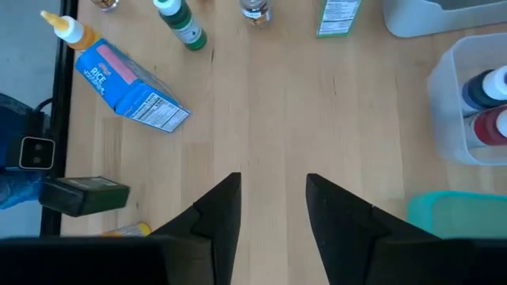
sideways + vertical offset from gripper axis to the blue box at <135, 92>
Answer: 12.3 centimetres left and 1.3 centimetres up should do it.
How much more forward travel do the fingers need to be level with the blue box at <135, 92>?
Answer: 14.9 centimetres from the fingertips.
